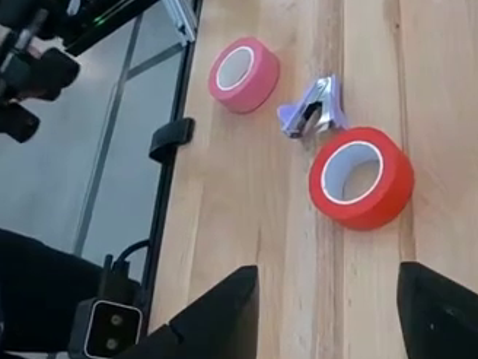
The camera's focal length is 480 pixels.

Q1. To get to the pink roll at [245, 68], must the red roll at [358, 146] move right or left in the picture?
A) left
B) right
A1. A

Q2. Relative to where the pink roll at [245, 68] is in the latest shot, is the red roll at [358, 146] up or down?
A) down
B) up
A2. A

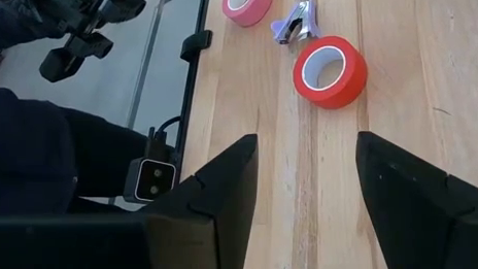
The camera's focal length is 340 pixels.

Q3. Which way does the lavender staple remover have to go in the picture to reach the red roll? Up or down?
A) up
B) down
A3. B

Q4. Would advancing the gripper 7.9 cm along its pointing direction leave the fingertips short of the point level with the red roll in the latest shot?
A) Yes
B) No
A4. A

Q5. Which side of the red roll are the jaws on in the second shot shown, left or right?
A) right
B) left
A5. B

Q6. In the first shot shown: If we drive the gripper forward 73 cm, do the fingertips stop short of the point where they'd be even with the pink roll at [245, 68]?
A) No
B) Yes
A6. A

